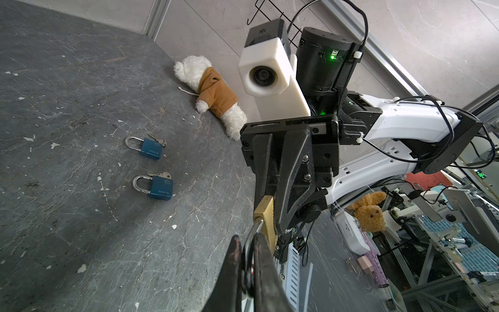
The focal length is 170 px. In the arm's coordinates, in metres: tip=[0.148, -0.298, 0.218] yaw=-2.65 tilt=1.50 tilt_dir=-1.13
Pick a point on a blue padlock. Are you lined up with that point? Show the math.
Blue padlock: pixel (162, 184)
Going straight down, the gripper lands at: (247, 248)
Gap right in the image: about -0.050 m
Gap up in the image: about 0.176 m
Image right, in the arm's axes = (cos(yaw), sin(yaw)) = (cos(-2.65), sin(-2.65)) = (-0.882, -0.472)
Image up, in the arm's axes = (-sin(yaw), cos(yaw)) = (0.472, -0.882)
Move = gap right * image right + gap up * image up = -0.050 * (-0.882, -0.472) + 0.176 * (0.472, -0.882) = (0.127, -0.132) m
Goal = tip + move = (0.148, -0.298) + (0.127, -0.132) = (0.275, -0.430) m
Length of the move = sqrt(0.127^2 + (-0.132)^2) = 0.183 m
Lined up (within 0.02 m)? 0.183 >= 0.02, so no
